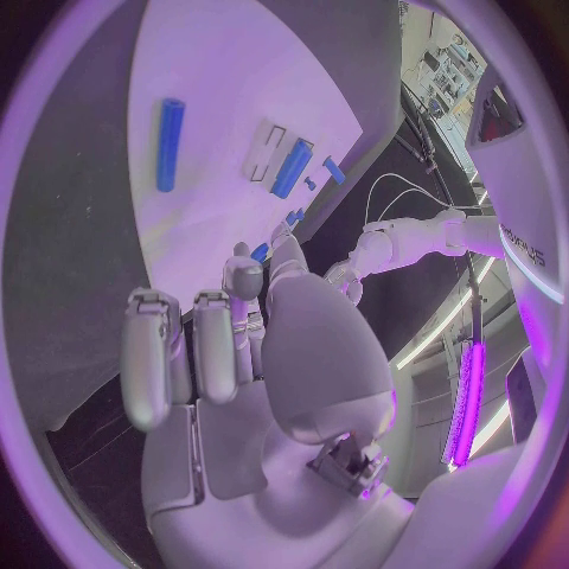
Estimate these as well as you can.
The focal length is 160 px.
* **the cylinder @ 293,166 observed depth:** 6.5 in
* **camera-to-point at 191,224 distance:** 6.2 in
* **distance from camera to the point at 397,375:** 69.8 in
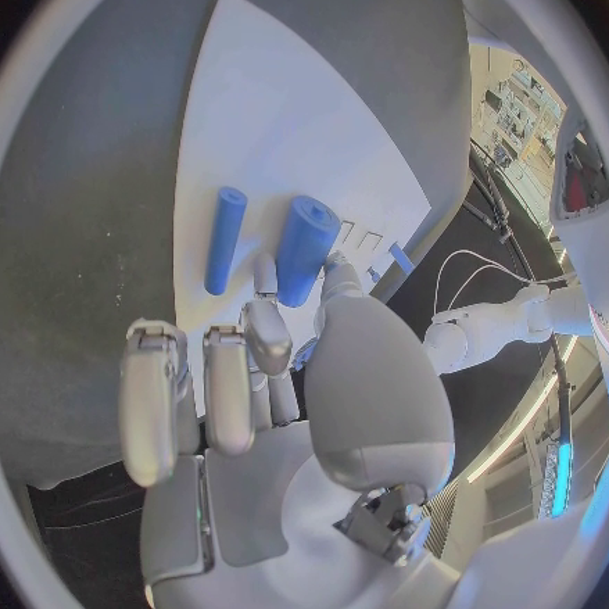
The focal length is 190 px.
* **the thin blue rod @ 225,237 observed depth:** 3.3 in
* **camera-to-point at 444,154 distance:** 7.8 in
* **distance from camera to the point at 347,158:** 4.6 in
